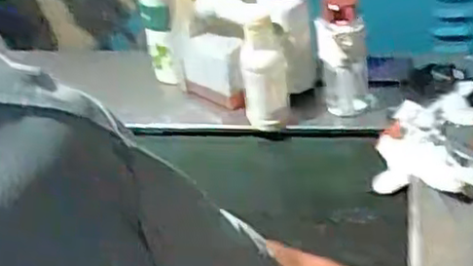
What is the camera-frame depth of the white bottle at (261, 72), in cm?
105.3
